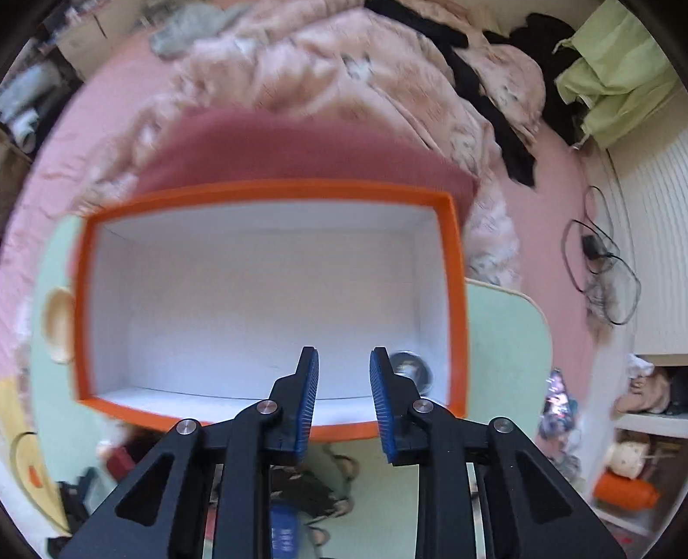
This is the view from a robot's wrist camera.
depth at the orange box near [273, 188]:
128 mm
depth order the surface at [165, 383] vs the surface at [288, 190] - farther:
The surface at [165, 383]
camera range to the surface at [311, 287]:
176 mm
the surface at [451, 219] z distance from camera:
142 mm
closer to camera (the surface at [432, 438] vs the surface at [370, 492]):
The surface at [432, 438]
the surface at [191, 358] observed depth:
160 mm
